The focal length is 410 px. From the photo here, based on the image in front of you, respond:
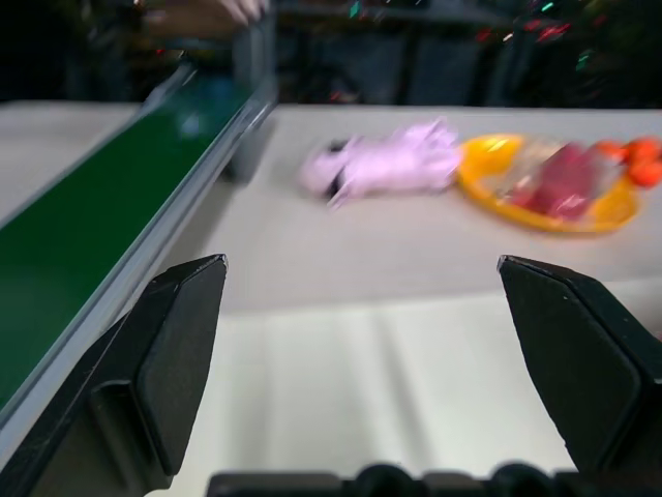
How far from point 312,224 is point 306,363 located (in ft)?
0.508

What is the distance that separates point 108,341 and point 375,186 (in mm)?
357

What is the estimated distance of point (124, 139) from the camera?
0.322 m

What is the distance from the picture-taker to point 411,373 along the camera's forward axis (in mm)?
257

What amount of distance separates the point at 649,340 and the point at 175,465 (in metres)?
0.082

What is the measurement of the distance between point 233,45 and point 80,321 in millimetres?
540

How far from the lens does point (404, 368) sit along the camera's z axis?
0.259 m

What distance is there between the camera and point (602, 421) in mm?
66

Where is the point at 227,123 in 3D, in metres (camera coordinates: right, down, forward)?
(-0.092, -0.113, 0.363)

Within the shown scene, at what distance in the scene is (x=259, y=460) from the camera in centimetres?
20.8

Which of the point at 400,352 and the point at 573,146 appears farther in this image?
the point at 573,146

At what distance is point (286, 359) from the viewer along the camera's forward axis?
10.12 inches

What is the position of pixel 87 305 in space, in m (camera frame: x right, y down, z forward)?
(-0.110, 0.025, 0.183)

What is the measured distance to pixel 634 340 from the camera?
0.065 meters

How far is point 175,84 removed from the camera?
0.440 metres

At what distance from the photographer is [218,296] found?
0.321 feet

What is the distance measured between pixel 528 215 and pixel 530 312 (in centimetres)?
33.0

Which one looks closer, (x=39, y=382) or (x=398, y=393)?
(x=39, y=382)

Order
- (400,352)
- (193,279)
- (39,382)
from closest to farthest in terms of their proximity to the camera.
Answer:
1. (193,279)
2. (39,382)
3. (400,352)

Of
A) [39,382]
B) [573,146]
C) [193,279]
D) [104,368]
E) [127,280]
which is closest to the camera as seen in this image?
[104,368]

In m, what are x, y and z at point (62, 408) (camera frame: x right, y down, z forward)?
(-0.038, 0.022, 0.056)

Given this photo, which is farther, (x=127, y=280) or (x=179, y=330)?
(x=127, y=280)
